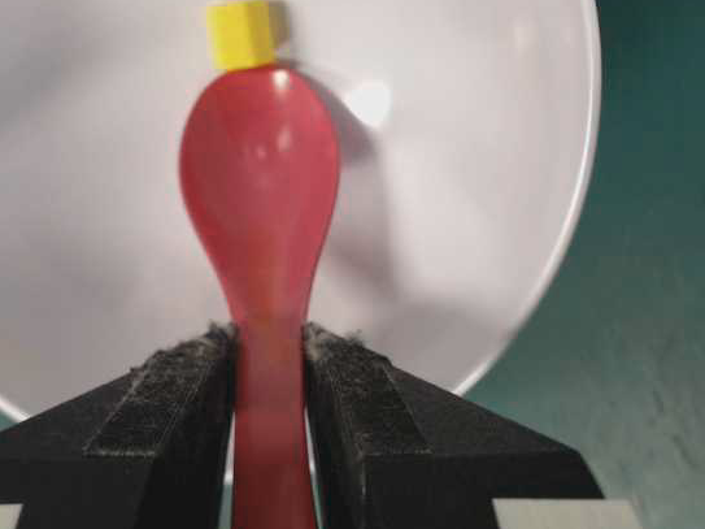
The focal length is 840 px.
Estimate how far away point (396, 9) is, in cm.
19.0
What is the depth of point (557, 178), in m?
0.153
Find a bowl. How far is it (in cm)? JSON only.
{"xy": [31, 221], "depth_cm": 20.8}
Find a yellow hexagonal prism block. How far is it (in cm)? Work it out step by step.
Location: (246, 33)
Edge pixels: (211, 39), (270, 30)
Apparent size = √((270 − 211)² + (39 − 30)²) = 60 px
Actual size ≈ 1.4 cm
Depth = focal length × actual size / apparent size = 840 × 1.4 / 60 = 19.6 cm
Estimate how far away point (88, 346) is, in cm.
20.0
